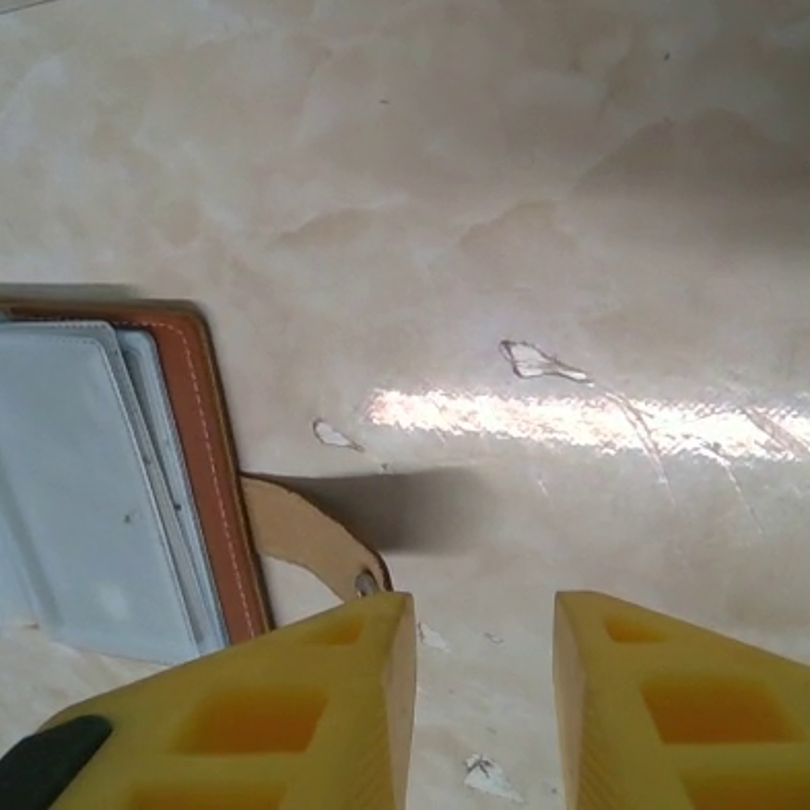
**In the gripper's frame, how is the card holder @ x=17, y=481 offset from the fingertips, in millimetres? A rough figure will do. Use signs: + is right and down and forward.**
(-118, 53, 99)

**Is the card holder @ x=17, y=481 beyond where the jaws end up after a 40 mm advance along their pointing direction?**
Yes.

